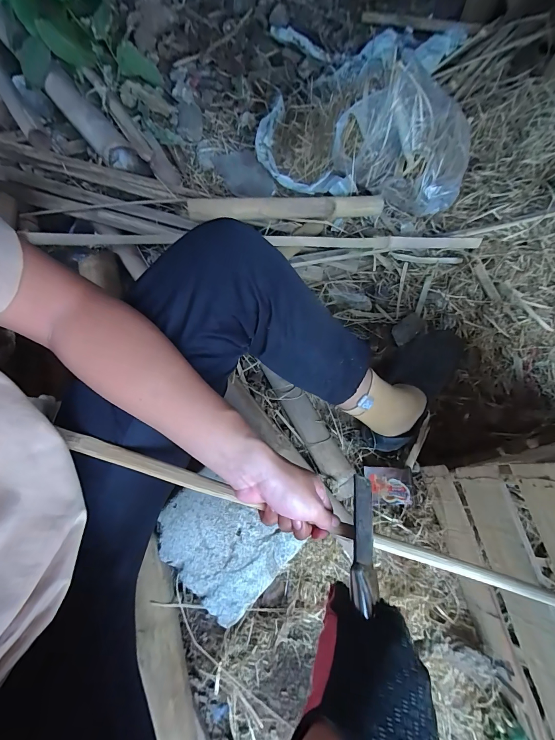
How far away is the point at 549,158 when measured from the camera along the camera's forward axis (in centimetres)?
75.5

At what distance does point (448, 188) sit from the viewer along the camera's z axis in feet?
2.206

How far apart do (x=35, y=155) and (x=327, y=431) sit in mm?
845

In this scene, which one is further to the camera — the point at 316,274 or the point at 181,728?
the point at 316,274

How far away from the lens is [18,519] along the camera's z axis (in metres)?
0.252

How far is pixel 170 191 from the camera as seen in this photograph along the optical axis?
702 millimetres

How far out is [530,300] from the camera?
69.8cm

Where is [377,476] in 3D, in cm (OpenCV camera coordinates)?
(18.7, 20.0, 58.6)

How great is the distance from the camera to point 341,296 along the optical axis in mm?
702

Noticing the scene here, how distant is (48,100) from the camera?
786 millimetres

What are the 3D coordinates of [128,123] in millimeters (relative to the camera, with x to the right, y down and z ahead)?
(-351, -579, 732)

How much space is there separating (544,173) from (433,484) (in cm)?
80.2

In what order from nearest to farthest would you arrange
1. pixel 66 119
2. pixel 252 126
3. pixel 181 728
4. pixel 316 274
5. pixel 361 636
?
pixel 361 636
pixel 181 728
pixel 316 274
pixel 66 119
pixel 252 126

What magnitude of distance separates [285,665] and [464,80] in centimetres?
146.3

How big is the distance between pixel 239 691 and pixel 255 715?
39mm

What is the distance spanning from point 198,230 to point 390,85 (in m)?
0.567

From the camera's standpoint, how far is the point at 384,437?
574 millimetres

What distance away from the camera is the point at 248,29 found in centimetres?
109.9

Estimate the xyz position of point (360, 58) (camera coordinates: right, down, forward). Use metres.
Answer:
(0.252, -0.950, 0.953)

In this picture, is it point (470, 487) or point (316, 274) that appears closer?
point (470, 487)

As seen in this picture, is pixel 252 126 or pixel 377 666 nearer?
pixel 377 666

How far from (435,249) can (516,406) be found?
1.273 feet

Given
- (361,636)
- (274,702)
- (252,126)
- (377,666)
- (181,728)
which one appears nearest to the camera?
(377,666)
